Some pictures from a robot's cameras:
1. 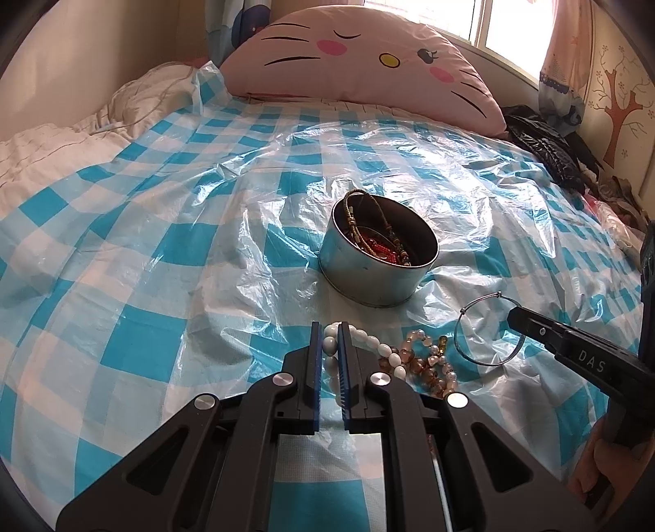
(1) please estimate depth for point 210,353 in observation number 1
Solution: 14.2 cm
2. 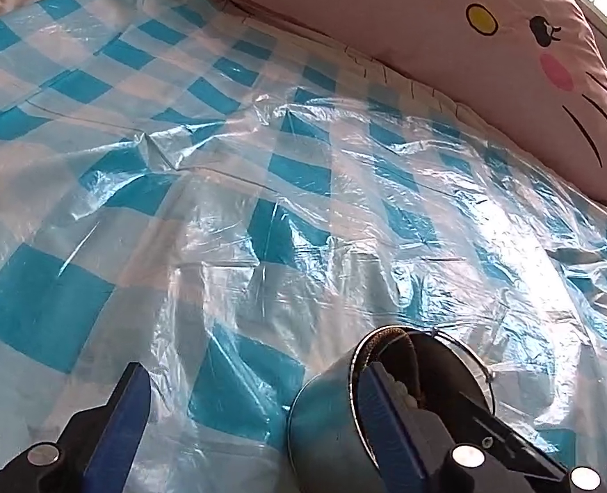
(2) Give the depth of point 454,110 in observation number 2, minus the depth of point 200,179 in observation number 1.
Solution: 47.0 cm
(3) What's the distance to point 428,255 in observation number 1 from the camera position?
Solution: 21.1 cm
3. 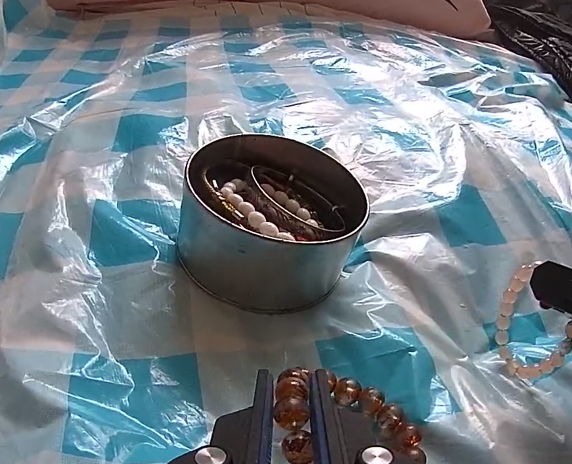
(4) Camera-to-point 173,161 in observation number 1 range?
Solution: 33.2 cm
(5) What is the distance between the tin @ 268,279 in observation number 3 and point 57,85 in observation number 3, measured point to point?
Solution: 38.9 cm
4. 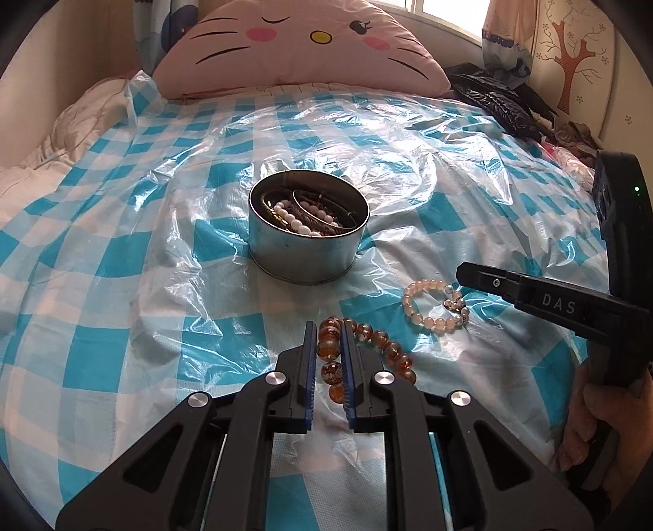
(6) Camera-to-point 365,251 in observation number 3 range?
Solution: 23.8 cm
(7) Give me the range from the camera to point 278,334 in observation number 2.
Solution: 22.2 cm
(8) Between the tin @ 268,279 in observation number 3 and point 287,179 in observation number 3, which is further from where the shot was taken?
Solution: point 287,179 in observation number 3
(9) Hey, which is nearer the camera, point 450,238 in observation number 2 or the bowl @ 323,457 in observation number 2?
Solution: the bowl @ 323,457 in observation number 2
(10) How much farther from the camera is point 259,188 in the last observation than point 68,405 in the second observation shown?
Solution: 5.6 cm
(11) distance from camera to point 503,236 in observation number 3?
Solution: 25.4 cm
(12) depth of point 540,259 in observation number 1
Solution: 23.6 cm
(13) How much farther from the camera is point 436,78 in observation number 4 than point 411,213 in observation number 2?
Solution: 27.8 cm
